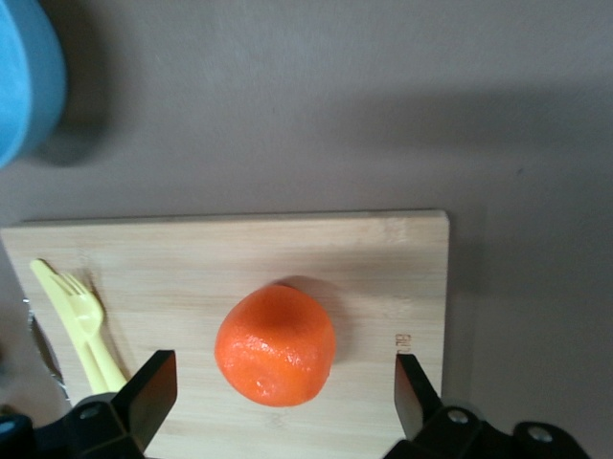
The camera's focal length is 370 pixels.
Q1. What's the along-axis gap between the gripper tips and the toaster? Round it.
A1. I can't tell, because I don't see any toaster.

Q2. At which pixel can you see the orange, and how far away, in cm?
A2. (x=275, y=344), 21 cm

Q3. Is there a yellow fork in view?
A3. yes

